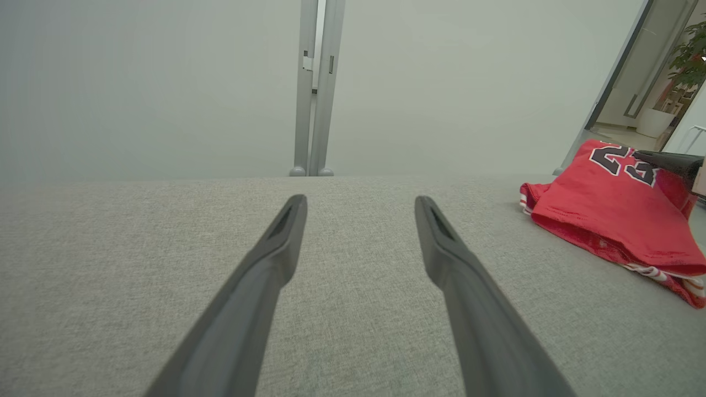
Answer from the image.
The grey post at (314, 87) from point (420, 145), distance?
roughly 33.3 cm
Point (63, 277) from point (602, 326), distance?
roughly 39.5 cm
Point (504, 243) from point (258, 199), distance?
roughly 26.3 cm
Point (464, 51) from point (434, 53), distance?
roughly 8.6 cm
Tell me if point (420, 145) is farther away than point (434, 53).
yep
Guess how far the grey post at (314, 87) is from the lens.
roughly 59.7 cm
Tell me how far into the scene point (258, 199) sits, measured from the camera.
roughly 28.9 cm
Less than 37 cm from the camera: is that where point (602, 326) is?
yep
